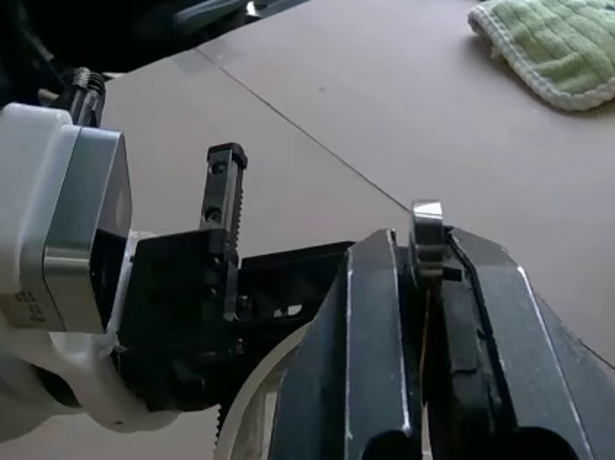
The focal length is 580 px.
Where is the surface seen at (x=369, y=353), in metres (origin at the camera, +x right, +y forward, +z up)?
(0.007, 0.065, -0.014)

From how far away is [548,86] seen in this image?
1.334ft

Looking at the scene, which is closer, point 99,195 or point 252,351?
point 99,195

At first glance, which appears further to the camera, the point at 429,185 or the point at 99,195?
the point at 429,185

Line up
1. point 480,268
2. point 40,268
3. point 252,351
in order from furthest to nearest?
point 252,351
point 40,268
point 480,268

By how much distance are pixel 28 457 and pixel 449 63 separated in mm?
400

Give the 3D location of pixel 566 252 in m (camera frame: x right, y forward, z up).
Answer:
(0.137, 0.300, -0.012)

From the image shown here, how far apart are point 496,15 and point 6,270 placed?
449 millimetres

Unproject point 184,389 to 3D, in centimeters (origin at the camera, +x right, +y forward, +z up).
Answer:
(-3.5, 17.2, -4.6)

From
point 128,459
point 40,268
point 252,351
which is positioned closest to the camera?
point 40,268

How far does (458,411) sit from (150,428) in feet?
0.501

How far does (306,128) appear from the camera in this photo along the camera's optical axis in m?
0.447

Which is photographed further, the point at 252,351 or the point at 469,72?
the point at 469,72

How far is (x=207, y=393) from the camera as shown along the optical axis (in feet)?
0.570

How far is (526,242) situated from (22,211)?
25.9 centimetres

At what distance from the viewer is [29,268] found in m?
0.124

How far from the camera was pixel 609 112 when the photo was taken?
38.4 cm

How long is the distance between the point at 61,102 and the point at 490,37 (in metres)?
0.390

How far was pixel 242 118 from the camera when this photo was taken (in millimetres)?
483

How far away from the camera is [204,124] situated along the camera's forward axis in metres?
0.492

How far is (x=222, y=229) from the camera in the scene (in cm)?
17.7

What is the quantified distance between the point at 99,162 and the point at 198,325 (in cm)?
5.3

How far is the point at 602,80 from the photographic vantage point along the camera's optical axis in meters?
0.384
